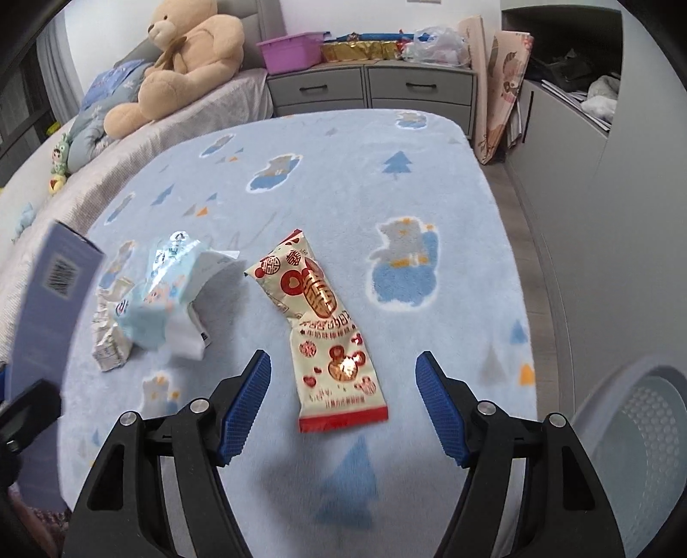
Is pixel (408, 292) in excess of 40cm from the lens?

no

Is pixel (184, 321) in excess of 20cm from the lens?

no

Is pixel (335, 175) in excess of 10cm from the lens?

yes

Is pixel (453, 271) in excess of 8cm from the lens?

yes

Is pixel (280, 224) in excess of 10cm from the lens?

yes

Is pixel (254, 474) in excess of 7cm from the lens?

yes

